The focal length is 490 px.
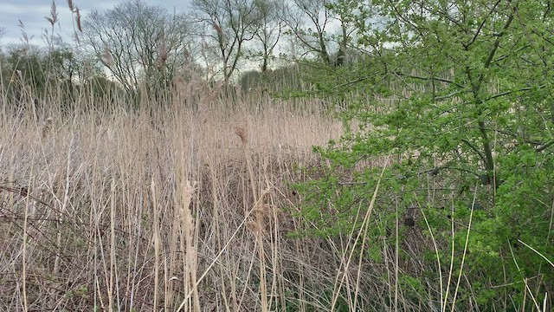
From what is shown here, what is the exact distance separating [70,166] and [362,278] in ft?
6.76

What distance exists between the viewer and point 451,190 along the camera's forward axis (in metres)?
2.03

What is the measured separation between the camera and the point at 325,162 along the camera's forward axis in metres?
3.44

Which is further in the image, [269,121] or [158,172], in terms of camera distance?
[269,121]

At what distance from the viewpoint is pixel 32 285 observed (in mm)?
2031

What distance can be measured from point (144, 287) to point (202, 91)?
3.54ft

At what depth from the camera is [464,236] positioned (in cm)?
150

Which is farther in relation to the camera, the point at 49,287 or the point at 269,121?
the point at 269,121

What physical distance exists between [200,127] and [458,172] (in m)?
1.31

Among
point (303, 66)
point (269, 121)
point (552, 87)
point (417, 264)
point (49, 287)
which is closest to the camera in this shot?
point (552, 87)

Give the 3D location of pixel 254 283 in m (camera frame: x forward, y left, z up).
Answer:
(2.51, 0.11, -0.66)

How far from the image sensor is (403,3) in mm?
2000

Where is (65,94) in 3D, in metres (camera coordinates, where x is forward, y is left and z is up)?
(3.96, 1.72, 0.50)

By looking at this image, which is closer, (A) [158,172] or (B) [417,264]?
(B) [417,264]

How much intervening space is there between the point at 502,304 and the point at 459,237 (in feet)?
2.96

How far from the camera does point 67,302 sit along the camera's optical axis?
1.85 metres

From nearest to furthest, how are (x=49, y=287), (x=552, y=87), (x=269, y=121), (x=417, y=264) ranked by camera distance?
(x=552, y=87) → (x=49, y=287) → (x=417, y=264) → (x=269, y=121)

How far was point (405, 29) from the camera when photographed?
7.06ft

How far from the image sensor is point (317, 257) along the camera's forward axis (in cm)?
265

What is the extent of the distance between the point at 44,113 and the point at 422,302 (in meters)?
3.08

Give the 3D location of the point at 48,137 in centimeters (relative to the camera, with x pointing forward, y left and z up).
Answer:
(344, 161, 13)

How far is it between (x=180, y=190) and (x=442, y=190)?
4.65 feet

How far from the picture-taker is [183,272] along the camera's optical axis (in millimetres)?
1959
